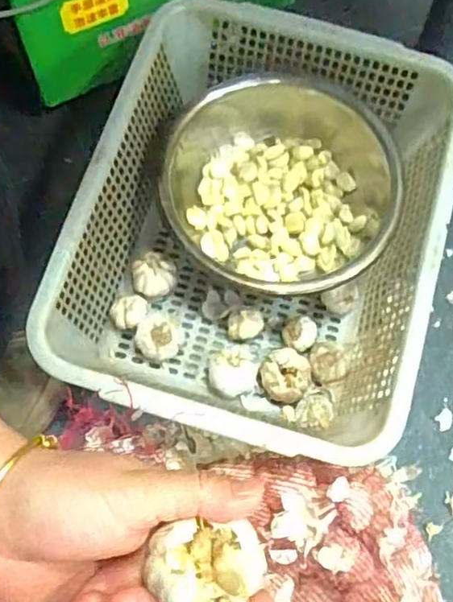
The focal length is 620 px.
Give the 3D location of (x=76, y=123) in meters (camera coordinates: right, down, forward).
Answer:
(-0.200, -0.235, 0.842)

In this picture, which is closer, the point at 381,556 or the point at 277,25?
the point at 381,556

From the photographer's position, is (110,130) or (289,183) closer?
(110,130)

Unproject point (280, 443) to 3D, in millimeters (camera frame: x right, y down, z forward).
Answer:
(51, 133, 576)

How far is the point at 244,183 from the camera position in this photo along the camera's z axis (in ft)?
2.607

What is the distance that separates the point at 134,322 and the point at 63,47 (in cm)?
34.0

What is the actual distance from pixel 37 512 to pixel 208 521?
68 mm

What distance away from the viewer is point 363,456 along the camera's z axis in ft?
1.862

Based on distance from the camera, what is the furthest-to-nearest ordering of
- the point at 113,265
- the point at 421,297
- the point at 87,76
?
the point at 87,76, the point at 113,265, the point at 421,297

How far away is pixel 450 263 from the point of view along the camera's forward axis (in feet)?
2.562

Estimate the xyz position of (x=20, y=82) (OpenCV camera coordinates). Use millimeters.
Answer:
(-257, -272, 792)

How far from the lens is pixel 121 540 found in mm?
246

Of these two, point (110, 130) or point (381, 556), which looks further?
point (110, 130)

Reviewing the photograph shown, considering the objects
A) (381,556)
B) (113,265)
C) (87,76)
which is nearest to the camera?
(381,556)

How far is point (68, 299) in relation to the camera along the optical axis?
64.4 centimetres

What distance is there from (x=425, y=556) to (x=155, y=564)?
44.9cm

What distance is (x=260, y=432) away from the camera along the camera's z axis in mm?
580

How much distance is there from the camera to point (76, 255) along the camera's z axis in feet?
2.119

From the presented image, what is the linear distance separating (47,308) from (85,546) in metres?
0.400

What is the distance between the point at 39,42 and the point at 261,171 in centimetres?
30.0

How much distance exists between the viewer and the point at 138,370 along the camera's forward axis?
0.724 m

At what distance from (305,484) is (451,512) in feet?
0.664

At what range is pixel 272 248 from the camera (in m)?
0.765
